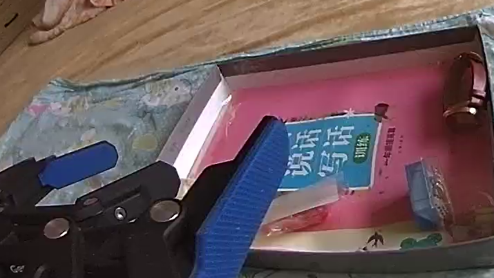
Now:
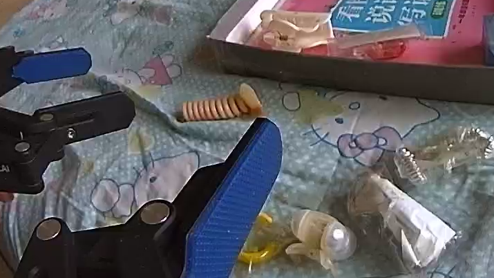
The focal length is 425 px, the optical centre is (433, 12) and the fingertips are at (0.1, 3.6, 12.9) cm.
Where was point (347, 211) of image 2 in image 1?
out of view
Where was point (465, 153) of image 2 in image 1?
out of view
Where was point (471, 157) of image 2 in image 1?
out of view
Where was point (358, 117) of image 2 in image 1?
out of view
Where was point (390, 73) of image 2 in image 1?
[311, 256]
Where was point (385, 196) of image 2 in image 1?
out of view
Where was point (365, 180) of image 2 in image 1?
out of view
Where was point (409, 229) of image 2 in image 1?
out of view
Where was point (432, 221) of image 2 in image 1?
out of view
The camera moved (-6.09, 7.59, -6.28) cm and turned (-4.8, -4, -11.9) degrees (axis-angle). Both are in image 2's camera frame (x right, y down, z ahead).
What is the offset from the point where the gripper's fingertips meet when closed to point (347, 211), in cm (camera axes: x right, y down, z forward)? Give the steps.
Match in image 1: out of view, so can't triangulate
Estimated depth ≈ 25.2 cm
Right of the camera ≈ -5.6 cm
Down from the camera ≈ 13.0 cm
Offset = (right, down, depth) − fingertips = (-5.6, 13.0, 25.2) − (0.1, 3.6, 12.9) = (-5.7, 9.4, 12.3) cm
If I closed now, would that point be between the fingertips? no
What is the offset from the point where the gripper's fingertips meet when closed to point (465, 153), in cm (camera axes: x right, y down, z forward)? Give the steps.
Match in image 1: out of view, so can't triangulate
Estimated depth ≈ 26.6 cm
Right of the camera ≈ 2.1 cm
Down from the camera ≈ 9.1 cm
Offset = (right, down, depth) − fingertips = (2.1, 9.1, 26.6) − (0.1, 3.6, 12.9) = (2.0, 5.5, 13.7) cm
If I closed now, would that point be between the fingertips? no
